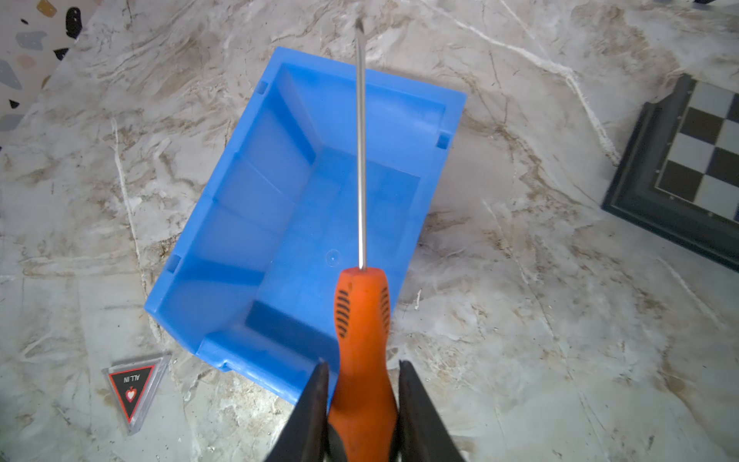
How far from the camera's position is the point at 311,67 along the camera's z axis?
19.7 cm

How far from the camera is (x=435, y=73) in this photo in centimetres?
31.0

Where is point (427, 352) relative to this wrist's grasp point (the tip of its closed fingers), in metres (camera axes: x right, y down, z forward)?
(0.060, 0.059, 0.148)

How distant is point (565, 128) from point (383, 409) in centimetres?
32.3

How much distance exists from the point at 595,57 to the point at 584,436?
0.356 m

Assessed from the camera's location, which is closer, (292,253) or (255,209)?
(255,209)

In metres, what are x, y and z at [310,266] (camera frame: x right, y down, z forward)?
(-0.056, 0.038, 0.273)

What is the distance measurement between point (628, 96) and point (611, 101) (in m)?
0.018

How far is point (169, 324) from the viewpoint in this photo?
0.590 ft

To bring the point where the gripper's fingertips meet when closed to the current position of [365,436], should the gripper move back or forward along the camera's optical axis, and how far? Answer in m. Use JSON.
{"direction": "back", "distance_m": 0.023}

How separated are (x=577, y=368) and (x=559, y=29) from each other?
0.343m

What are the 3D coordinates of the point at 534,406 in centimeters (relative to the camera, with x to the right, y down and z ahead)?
(14.7, 14.4, 22.2)

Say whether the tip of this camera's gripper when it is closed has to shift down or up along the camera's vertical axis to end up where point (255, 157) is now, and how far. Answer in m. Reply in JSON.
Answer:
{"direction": "up", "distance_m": 0.103}

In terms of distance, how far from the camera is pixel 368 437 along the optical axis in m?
0.071

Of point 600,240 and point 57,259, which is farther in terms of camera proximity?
point 57,259

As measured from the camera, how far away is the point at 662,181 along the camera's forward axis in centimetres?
21.6

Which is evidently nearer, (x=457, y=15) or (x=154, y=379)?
(x=154, y=379)

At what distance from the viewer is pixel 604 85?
0.917ft

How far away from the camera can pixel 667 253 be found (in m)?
0.236

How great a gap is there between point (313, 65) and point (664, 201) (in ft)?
0.986

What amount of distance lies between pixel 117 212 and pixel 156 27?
0.896 feet

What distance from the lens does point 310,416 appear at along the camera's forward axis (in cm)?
6.8

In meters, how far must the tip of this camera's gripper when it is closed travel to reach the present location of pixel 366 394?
0.018

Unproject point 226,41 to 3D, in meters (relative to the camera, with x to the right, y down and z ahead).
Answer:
(-0.194, -0.246, 0.365)

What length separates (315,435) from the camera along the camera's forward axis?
0.063m

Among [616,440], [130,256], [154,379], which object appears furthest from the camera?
[130,256]

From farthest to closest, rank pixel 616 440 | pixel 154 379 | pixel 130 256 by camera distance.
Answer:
pixel 130 256 > pixel 154 379 > pixel 616 440
